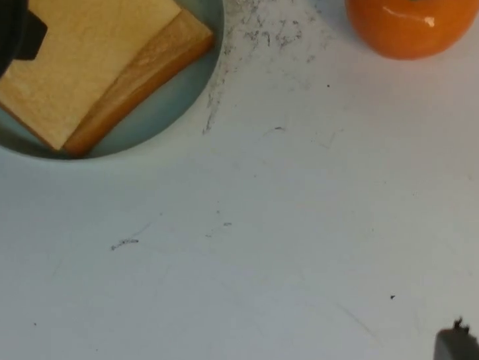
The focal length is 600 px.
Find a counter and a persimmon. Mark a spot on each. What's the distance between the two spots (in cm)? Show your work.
Counter: pixel (241, 277), depth: about 36.1 cm
Persimmon: pixel (413, 18), depth: about 34.8 cm
Gap in the image plane: about 18.0 cm
Depth gap = 36.1 - 34.8 = 1.3 cm
Straight-line distance = sqrt(gap in the image plane^2 + depth gap^2) = sqrt(18.0^2 + 1.3^2) = 18.0 cm
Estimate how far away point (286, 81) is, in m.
0.395
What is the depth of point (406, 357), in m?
0.349
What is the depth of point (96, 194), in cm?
37.5
